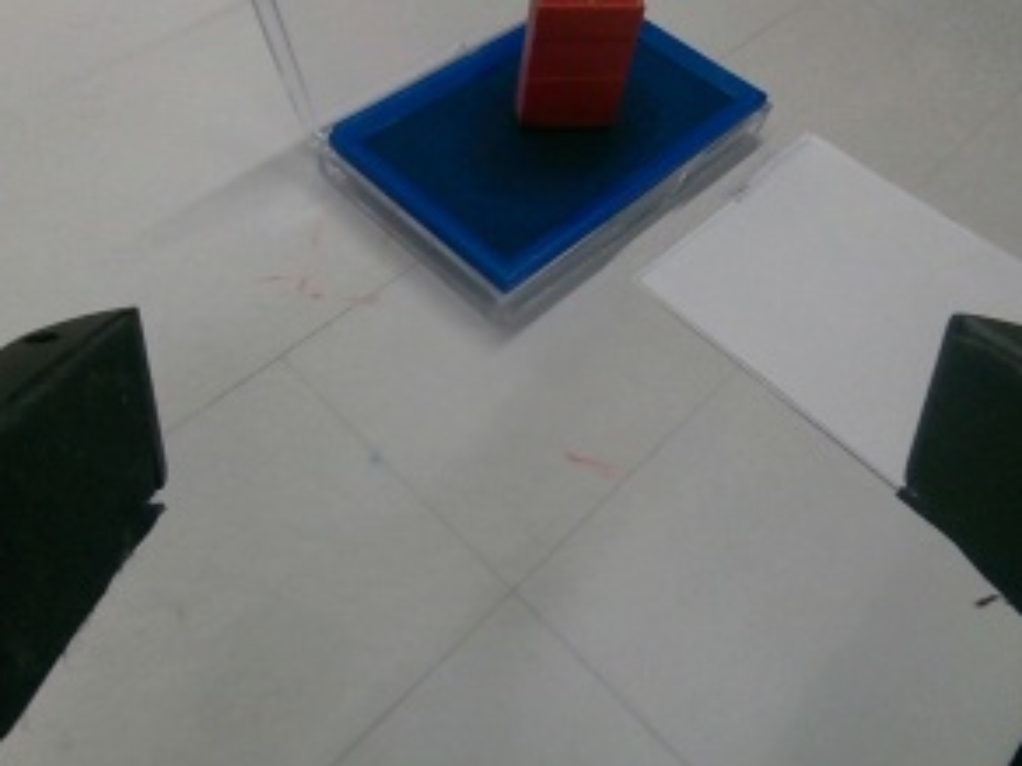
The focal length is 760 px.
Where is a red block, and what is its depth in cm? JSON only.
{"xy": [575, 50], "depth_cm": 22.7}
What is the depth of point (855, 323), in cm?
23.7
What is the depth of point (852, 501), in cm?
20.4
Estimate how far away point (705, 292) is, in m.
0.239
